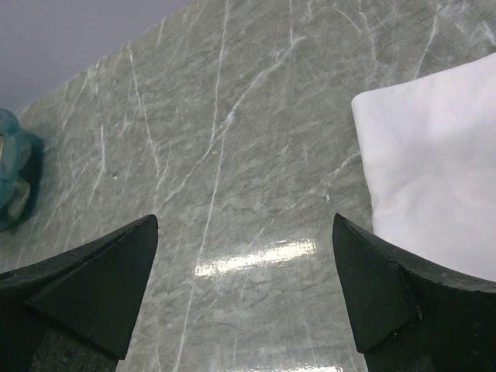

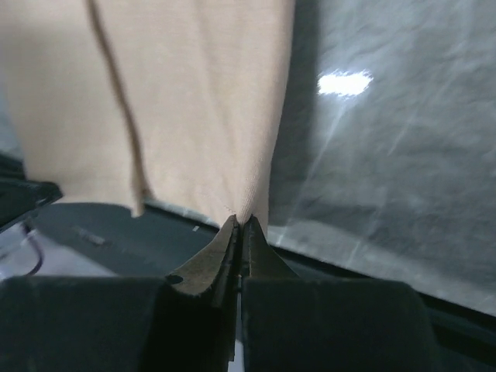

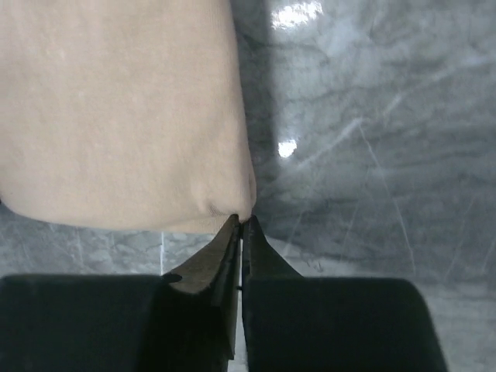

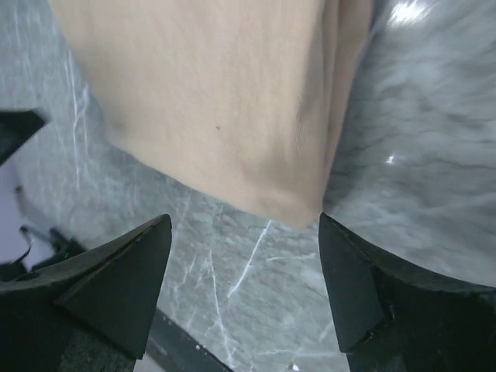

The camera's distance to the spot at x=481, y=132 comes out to 125 mm.
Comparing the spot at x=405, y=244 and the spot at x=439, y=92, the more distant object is the spot at x=405, y=244.
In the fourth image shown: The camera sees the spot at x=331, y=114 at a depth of 155 mm.
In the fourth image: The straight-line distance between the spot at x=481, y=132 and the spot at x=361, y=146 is 51 mm.
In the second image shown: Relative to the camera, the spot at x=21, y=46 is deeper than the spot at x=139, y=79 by 38 mm.
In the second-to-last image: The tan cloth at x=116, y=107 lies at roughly 140 mm from the camera.
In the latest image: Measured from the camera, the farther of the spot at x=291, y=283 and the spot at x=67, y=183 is the spot at x=67, y=183.
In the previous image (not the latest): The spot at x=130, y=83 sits 131 mm from the camera.
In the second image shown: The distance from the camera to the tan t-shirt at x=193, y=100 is 154 mm.
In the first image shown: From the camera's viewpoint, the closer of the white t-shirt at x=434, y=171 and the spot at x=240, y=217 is the white t-shirt at x=434, y=171.
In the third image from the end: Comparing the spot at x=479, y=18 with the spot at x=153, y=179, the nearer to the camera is the spot at x=479, y=18.
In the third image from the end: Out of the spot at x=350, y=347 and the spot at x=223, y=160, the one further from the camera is the spot at x=223, y=160.
